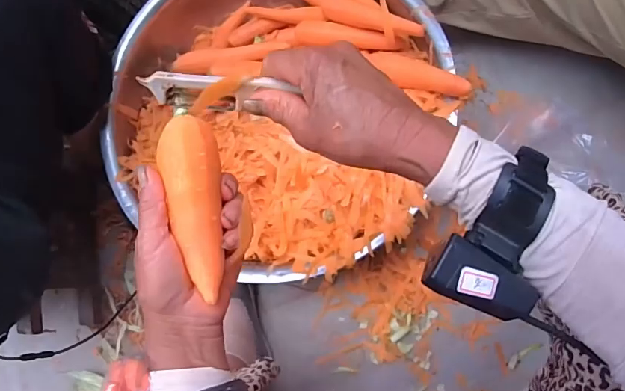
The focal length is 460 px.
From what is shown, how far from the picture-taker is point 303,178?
0.61 meters

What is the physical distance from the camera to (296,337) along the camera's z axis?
0.75 metres

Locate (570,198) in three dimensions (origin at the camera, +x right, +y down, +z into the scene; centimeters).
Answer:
(15.3, -0.3, 24.0)

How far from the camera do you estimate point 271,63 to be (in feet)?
0.96

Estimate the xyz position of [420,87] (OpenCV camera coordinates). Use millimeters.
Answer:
(151, -150, 615)

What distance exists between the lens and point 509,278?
25.1cm

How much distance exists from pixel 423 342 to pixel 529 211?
52.3cm

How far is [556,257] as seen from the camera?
24.2cm

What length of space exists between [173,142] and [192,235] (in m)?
0.07

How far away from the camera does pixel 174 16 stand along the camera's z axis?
0.77 m

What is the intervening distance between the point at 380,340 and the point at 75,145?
0.72m

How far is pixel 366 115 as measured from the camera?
266 mm

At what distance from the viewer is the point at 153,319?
301 millimetres

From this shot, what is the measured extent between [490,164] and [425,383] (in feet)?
1.83

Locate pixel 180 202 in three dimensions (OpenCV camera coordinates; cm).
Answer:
(-8.9, 0.4, 30.5)

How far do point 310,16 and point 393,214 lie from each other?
1.180ft

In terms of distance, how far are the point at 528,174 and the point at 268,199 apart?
417 mm

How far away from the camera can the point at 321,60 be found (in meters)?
0.28
